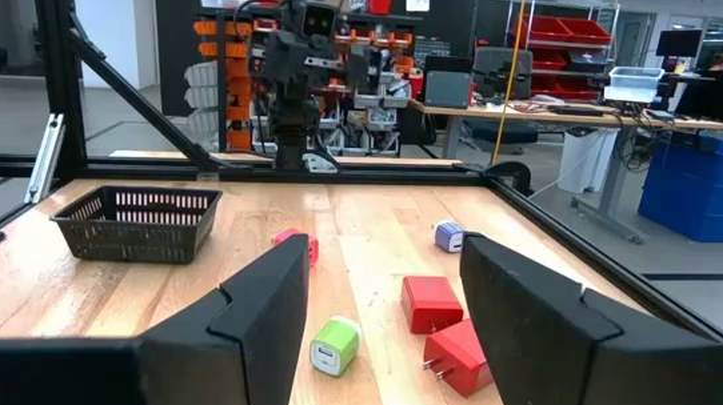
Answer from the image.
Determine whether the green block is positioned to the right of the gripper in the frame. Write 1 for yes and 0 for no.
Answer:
0
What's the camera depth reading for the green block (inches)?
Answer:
13 in
